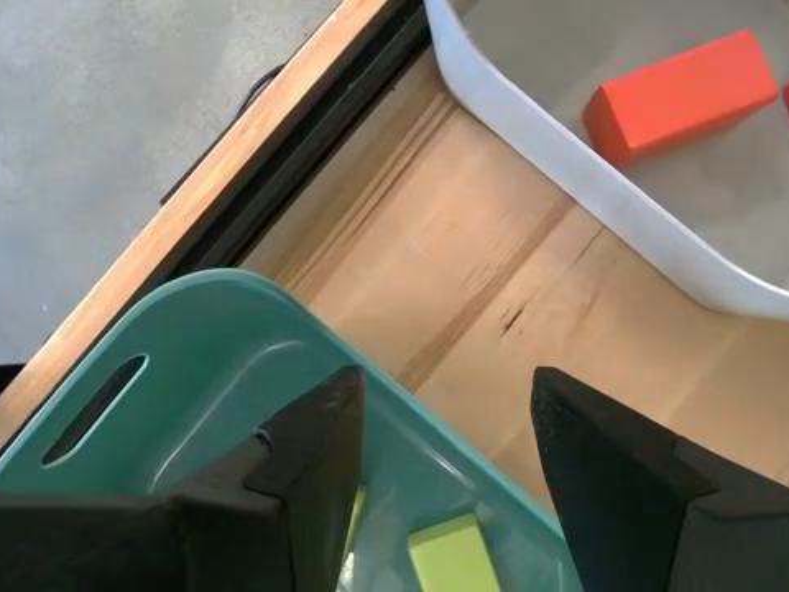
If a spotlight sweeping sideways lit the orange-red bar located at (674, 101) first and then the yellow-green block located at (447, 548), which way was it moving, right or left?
left
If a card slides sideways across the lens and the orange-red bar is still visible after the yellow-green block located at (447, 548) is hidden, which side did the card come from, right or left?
left
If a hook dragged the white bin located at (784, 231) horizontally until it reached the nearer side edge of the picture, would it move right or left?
right
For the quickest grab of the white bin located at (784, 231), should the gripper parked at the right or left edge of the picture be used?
right
